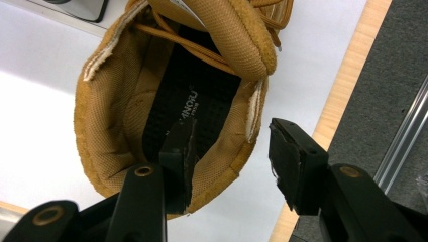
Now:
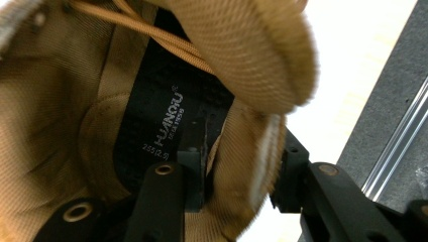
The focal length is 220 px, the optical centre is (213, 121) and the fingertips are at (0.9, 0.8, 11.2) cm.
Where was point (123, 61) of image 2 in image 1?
[154, 66]
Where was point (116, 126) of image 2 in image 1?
[146, 116]
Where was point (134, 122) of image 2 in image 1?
[159, 114]
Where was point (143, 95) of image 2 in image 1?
[167, 92]
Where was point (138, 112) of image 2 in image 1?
[163, 106]
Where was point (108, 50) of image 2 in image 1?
[145, 58]
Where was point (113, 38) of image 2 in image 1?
[149, 49]
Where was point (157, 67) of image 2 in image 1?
[178, 71]
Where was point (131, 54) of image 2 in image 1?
[160, 61]
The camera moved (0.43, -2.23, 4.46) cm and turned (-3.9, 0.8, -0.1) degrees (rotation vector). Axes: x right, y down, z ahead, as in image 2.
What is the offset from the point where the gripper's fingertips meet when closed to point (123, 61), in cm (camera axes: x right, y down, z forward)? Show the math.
Match in image 1: (154, 66)
Lens distortion: small
With the camera's turn undone = (154, 66) rotated by (3.9, -0.8, 0.1) degrees = (150, 49)
Parallax in x = 150 − 123 = 27 px
Pixels from centre = 150 − 213 = -63 px
Depth = (focal length × move right − pixels from centre × move ahead) ÷ parallax = (220 × 0.43 − (-63) × 4.46) ÷ 27 = (94.6 − (-280.98)) ÷ 27 = 375.58 ÷ 27 = 13.9 cm
Right of the camera = (x − centre x) × depth ÷ focal length = (123 − 213) × 13.9 ÷ 220 = -5.7 cm
Down from the camera = (y − centre y) × depth ÷ focal length = (61 − 121) × 13.9 ÷ 220 = -3.8 cm
Offset = (right, down, depth) − fingertips = (-5.7, -3.8, 13.9) − (0.9, 0.8, 11.2) = (-6.6, -4.6, 2.7) cm
Is that point where the fingertips would close? no
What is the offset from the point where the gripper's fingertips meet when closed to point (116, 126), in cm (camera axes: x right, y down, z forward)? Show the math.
Match in image 1: (146, 116)
Lens distortion: small
With the camera's turn undone = (146, 116) rotated by (3.9, -0.8, 0.1) degrees = (142, 101)
Parallax in x = 142 − 116 = 26 px
Pixels from centre = 142 − 213 = -71 px
Depth = (focal length × move right − pixels from centre × move ahead) ÷ parallax = (220 × 0.43 − (-71) × 4.46) ÷ 26 = (94.6 − (-316.66)) ÷ 26 = 411.26 ÷ 26 = 15.8 cm
Right of the camera = (x − centre x) × depth ÷ focal length = (116 − 213) × 15.8 ÷ 220 = -7.0 cm
Down from the camera = (y − centre y) × depth ÷ focal length = (126 − 121) × 15.8 ÷ 220 = 0.4 cm
Offset = (right, down, depth) − fingertips = (-7.0, 0.4, 15.8) − (0.9, 0.8, 11.2) = (-7.9, -0.4, 4.6) cm
Is that point where the fingertips would close? no
